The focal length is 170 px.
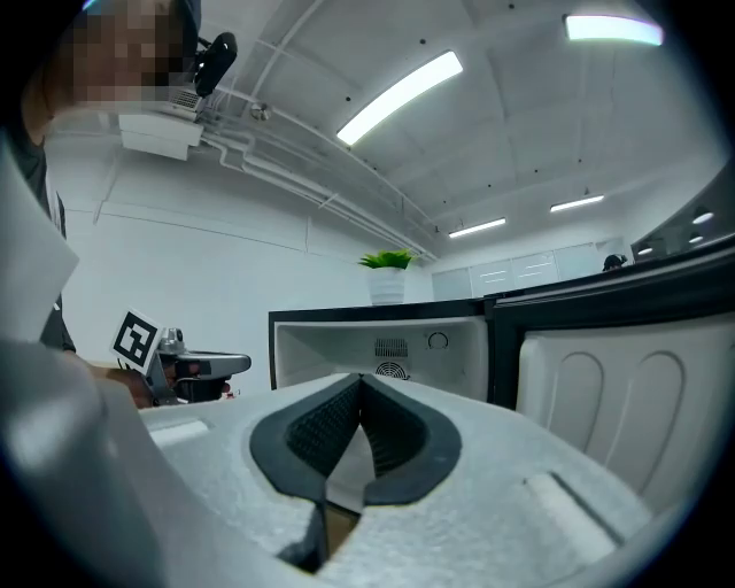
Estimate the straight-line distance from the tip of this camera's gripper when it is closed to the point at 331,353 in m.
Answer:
0.404

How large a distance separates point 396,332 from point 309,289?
2130 mm

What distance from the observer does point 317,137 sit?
1904mm

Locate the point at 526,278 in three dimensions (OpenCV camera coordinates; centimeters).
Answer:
(393.3, -28.6, 334.5)

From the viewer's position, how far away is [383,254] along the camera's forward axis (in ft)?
1.329

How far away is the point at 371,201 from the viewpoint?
303.1 centimetres

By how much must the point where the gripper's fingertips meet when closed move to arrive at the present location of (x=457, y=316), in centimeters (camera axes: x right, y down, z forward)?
(12.2, -2.0, 9.4)

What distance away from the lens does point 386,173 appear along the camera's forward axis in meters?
2.873

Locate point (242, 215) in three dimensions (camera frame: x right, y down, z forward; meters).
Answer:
(-1.511, -0.925, 1.788)

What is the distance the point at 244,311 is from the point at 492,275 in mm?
5196

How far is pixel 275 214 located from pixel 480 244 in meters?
4.873

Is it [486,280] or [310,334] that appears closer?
[310,334]

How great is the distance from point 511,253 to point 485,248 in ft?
2.323

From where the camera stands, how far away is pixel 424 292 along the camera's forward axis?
4850mm

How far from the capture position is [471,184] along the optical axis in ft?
9.775

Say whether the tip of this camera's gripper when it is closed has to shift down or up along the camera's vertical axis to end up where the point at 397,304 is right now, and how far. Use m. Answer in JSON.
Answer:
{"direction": "up", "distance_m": 0.033}

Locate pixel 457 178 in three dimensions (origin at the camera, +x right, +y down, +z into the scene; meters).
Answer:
(1.843, -2.235, 2.887)

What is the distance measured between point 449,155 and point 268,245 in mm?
3206

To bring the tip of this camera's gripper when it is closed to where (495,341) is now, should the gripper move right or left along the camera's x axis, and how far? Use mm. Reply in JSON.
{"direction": "right", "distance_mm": 132}

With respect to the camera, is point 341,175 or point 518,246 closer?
point 341,175

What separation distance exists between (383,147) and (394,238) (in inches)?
66.65

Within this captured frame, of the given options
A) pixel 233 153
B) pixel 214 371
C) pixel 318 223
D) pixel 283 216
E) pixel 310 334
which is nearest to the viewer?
pixel 214 371

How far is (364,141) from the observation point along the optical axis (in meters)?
2.169

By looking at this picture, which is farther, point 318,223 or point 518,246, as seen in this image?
point 518,246

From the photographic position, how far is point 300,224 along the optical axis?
2.391 m

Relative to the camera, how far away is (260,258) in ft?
6.313

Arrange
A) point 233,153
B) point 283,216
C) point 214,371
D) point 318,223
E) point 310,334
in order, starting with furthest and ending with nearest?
point 318,223, point 283,216, point 233,153, point 310,334, point 214,371
